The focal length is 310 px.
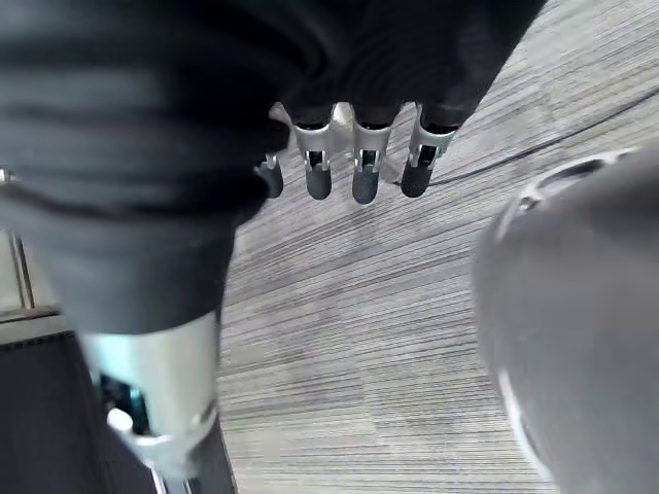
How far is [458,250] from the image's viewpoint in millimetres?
578

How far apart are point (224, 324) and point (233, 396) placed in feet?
0.645

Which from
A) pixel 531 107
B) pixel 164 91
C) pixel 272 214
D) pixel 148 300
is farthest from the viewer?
pixel 272 214

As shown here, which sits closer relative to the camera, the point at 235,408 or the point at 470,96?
the point at 470,96

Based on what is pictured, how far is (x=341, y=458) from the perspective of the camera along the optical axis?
0.705 metres

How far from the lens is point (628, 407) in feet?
0.500

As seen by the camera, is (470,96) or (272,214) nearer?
(470,96)

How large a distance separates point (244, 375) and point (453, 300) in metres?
0.555

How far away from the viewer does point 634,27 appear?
1.484 ft

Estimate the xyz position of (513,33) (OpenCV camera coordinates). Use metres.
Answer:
(0.042, -0.049, 0.067)

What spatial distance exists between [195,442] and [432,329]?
58.0cm

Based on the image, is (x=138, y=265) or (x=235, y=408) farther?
(x=235, y=408)

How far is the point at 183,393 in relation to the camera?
0.277 feet

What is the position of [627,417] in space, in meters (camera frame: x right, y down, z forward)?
(0.155, 0.080, 0.153)

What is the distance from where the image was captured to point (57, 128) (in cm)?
4.6

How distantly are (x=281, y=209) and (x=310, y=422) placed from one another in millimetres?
510

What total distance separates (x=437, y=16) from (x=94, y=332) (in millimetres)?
99

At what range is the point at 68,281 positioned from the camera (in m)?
0.062

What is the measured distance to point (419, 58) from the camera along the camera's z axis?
7.0 cm

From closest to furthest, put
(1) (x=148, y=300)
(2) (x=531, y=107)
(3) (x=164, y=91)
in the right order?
(3) (x=164, y=91), (1) (x=148, y=300), (2) (x=531, y=107)

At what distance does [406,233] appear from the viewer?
0.616m

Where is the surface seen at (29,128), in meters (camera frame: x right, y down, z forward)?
(-0.044, -0.020, 0.046)

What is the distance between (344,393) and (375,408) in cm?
7.3
